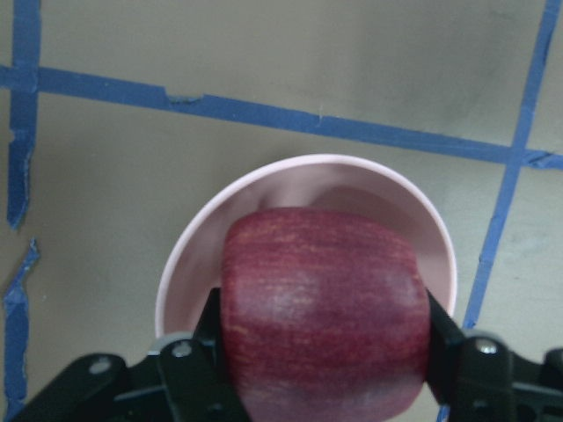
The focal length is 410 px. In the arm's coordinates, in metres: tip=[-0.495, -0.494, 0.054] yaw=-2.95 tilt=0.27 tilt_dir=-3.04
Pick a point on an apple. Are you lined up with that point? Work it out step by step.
Apple: pixel (325, 309)
Where the gripper would land: (318, 309)
Offset right in the picture ≈ -0.009 m
Offset up in the picture ≈ 0.017 m
Picture right, in the arm's axes = (cos(yaw), sin(yaw)) = (cos(-2.95), sin(-2.95)) = (-0.982, -0.190)
Picture up, in the arm's axes = (-sin(yaw), cos(yaw)) = (0.190, -0.982)
Move = offset right × picture right + offset up × picture up = -0.009 × (-0.982, -0.190) + 0.017 × (0.190, -0.982) = (0.012, -0.015) m
Goal = tip + move = (-0.495, -0.494) + (0.012, -0.015) = (-0.483, -0.509) m
Length of the move = √(0.012² + (-0.015)²) = 0.019 m
Lined up (within 0.02 m)? 0.019 < 0.02, so yes
